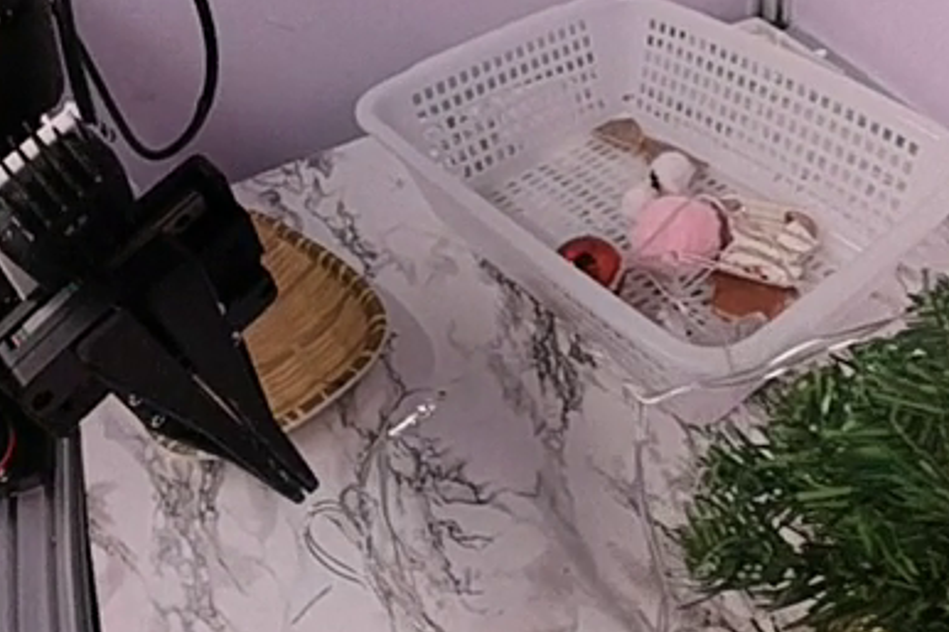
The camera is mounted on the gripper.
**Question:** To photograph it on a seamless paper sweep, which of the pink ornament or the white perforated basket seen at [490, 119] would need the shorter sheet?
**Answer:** the pink ornament

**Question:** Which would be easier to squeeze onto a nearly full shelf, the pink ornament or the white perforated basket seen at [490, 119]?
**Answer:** the pink ornament

